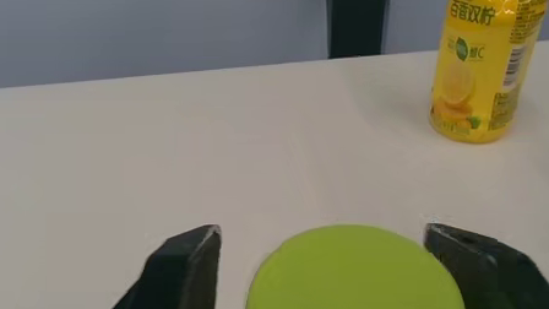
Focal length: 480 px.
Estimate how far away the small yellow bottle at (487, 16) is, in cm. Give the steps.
Real span ≈ 6.4 cm
Endpoints: (447, 5), (539, 32)
Span in pixels = √((539 - 447)² + (32 - 5)²) = 96 px
Depth = focal length × real span / span in pixels = 480 × 6.4 / 96 = 32.0 cm
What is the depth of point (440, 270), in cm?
7.3
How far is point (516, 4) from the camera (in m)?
0.31
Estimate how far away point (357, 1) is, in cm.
60.7
